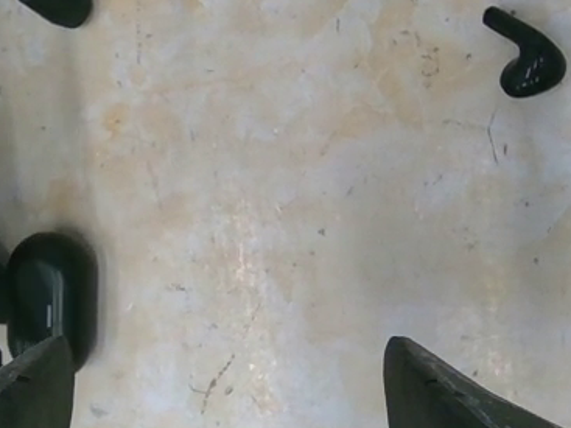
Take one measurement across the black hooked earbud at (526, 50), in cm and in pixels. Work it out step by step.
Actual size ≈ 2.3 cm
Edges: (517, 18), (538, 92)
Apparent size = sqrt((538 - 517)^2 + (92 - 18)^2) = 77 px
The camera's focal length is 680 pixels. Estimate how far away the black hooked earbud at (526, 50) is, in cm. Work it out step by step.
Distance = focal length * actual size / apparent size = 680 * 2.3 / 77 = 20.3 cm
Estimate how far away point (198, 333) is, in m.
0.280
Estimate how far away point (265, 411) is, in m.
0.269
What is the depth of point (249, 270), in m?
0.264
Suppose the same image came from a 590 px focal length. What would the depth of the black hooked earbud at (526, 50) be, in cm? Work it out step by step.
Distance = focal length * actual size / apparent size = 590 * 2.3 / 77 = 17.6 cm
